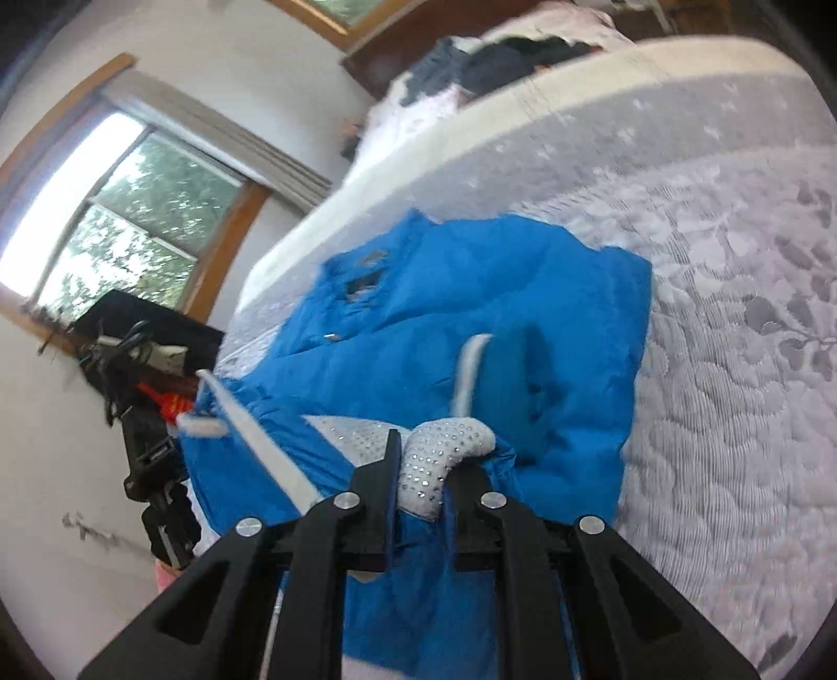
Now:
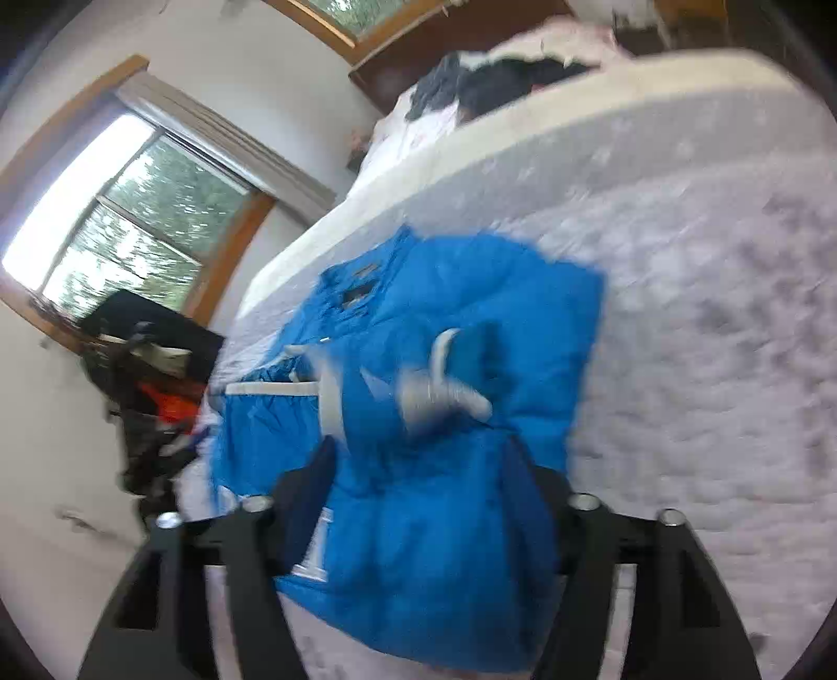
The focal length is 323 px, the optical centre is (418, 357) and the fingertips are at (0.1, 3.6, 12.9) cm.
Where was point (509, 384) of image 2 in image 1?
[556, 393]
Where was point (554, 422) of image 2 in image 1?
[610, 433]
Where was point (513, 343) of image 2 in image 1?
[556, 343]
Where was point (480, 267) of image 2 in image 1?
[508, 252]
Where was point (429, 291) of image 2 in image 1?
[450, 281]
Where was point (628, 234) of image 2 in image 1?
[663, 220]
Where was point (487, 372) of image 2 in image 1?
[529, 383]
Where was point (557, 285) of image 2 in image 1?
[603, 272]
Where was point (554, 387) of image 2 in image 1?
[608, 394]
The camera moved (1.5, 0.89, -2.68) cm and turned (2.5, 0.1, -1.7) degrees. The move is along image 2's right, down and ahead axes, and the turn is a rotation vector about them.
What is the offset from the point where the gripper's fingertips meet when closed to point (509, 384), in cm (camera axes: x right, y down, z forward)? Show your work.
Same point in image 1: (556, 393)
Lens distortion: too large to triangulate
Depth by eye ≈ 16.4 cm
Right of the camera ≈ 4.8 cm
Down from the camera ≈ 1.4 cm
From the fingertips = (right, down, depth) − fingertips = (4.8, 1.4, 16.4) − (0.1, 3.6, 12.9) = (4.7, -2.2, 3.5) cm
Would the fingertips close on that exact spot? no
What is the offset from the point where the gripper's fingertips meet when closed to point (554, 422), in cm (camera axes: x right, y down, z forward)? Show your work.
Same point in image 1: (610, 433)
Lens distortion: too large to triangulate
Depth by eye ≈ 14.3 cm
Right of the camera ≈ 6.5 cm
Down from the camera ≈ 3.1 cm
From the fingertips = (right, down, depth) − fingertips = (6.5, 3.1, 14.3) − (0.1, 3.6, 12.9) = (6.4, -0.5, 1.4) cm
Would the fingertips close on that exact spot? no
